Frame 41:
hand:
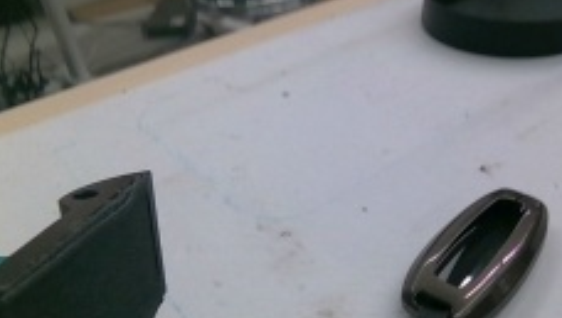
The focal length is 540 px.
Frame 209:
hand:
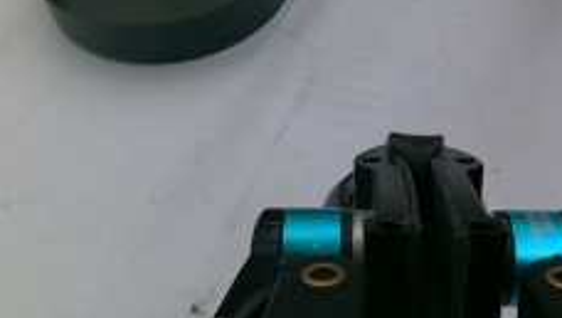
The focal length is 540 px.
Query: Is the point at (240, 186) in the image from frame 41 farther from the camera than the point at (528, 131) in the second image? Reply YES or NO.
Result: YES.
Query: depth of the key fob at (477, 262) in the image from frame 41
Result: 21.1 centimeters.
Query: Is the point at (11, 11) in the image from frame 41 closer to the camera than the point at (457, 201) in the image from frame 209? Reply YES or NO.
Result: NO.
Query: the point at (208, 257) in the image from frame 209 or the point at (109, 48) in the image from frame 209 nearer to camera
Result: The point at (208, 257) in the image from frame 209.
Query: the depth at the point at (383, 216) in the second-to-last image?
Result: 26.8 centimeters.
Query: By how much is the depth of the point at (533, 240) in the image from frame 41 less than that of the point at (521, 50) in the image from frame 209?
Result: 7.7 centimeters.
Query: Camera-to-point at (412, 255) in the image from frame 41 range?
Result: 24.3 centimeters.
